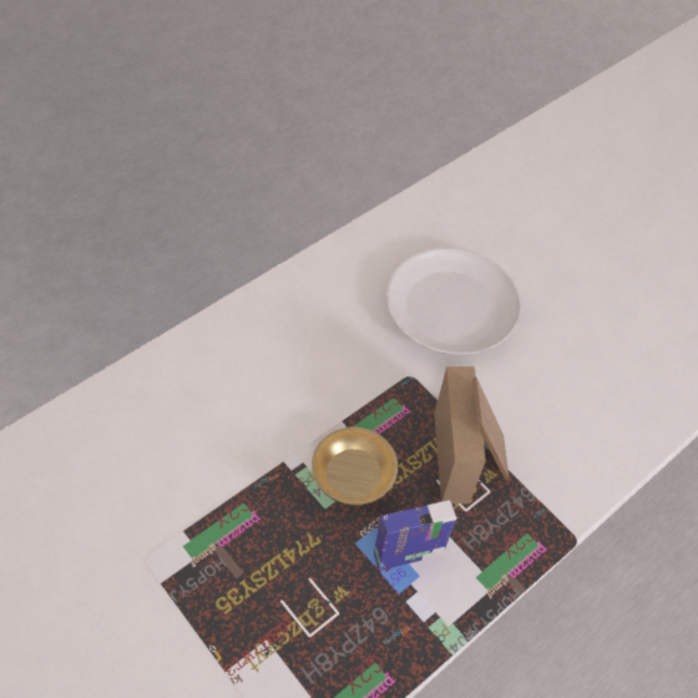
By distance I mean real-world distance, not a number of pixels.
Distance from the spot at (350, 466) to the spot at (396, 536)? 14.6 cm
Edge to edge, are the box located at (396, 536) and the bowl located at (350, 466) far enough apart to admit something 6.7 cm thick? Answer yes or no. no
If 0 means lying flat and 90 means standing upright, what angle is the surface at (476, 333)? 2 degrees
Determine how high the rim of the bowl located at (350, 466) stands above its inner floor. 2.1 cm
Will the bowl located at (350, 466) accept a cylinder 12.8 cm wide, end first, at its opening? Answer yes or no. no
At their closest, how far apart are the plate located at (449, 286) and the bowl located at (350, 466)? 14.1 cm
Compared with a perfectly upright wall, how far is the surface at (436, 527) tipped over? 1 degree
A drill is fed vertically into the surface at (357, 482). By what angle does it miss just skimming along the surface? 90 degrees
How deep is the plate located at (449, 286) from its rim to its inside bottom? 1.8 cm
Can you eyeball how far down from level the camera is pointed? 55 degrees
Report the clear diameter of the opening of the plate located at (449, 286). 16.7 cm
